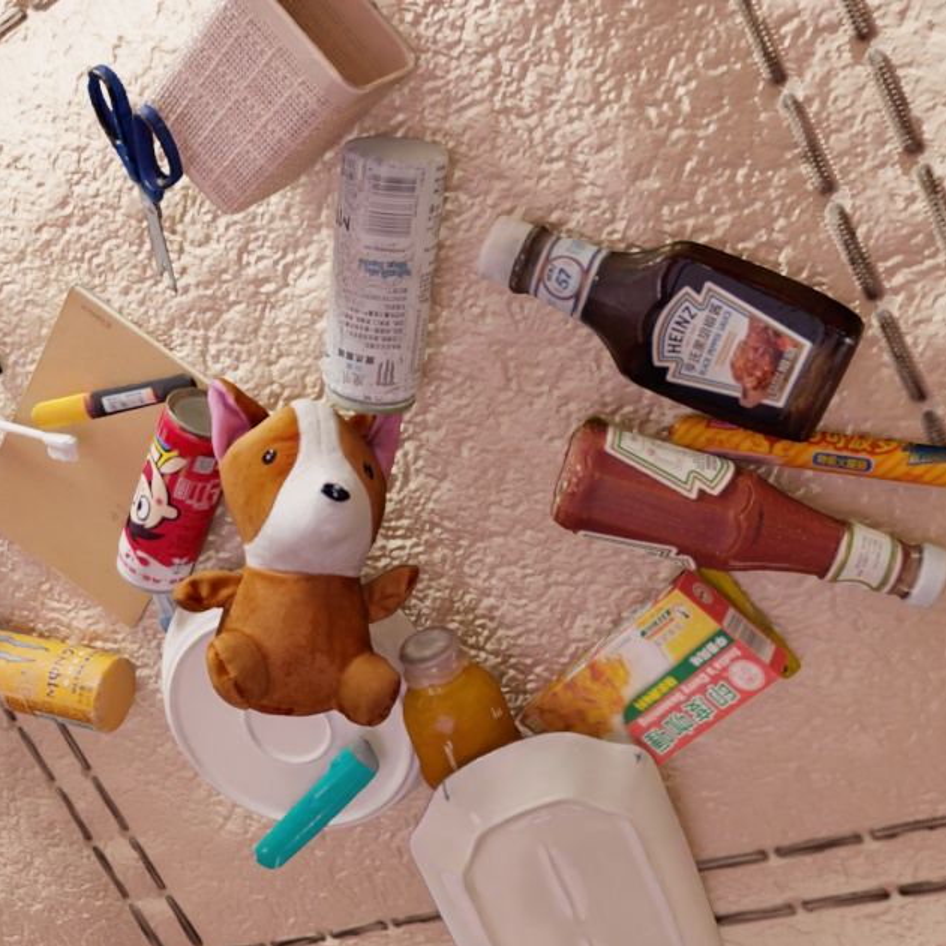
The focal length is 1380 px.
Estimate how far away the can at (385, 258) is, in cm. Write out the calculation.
Edges: (396, 136), (366, 413)
Real size across the view ≈ 15.6 cm
Size in pixels = √((396 − 366)² + (413 − 136)²) = 279 px
Depth = focal length × real size / size in pixels = 1380 × 15.6 / 279 = 77.2 cm
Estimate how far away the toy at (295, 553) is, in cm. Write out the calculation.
Edges: (295, 399), (295, 716)
Real size across the view ≈ 18.5 cm
Size in pixels = 716 − 399 = 317 px
Depth = focal length × real size / size in pixels = 1380 × 18.5 / 317 = 80.5 cm
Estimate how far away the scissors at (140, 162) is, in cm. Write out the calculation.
Edges: (88, 71), (177, 290)
Real size across the view ≈ 13.5 cm
Size in pixels = √((177 − 88)² + (290 − 71)²) = 236 px
Depth = focal length × real size / size in pixels = 1380 × 13.5 / 236 = 78.9 cm
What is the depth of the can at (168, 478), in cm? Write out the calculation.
Edges: (206, 390), (138, 589)
Real size across the view ≈ 13.6 cm
Size in pixels = √((206 − 138)² + (589 − 390)²) = 210 px
Depth = focal length × real size / size in pixels = 1380 × 13.6 / 210 = 89.4 cm
